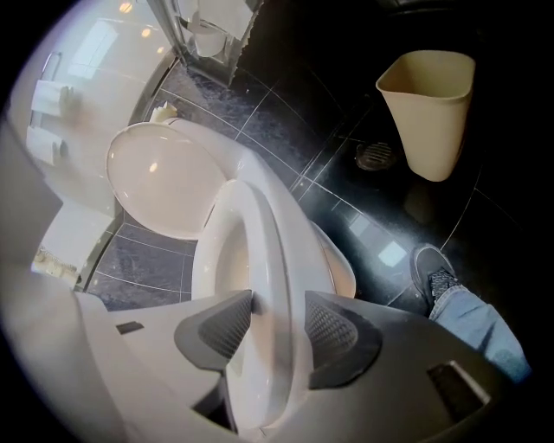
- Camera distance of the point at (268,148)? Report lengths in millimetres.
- about 583 millimetres
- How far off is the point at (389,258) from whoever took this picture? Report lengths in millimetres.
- about 321 millimetres
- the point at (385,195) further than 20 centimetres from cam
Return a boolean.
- true
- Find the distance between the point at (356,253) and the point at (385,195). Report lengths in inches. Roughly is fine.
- about 9 inches
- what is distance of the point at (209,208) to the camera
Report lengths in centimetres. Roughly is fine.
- about 38 centimetres
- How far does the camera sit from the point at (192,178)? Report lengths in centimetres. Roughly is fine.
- about 33 centimetres
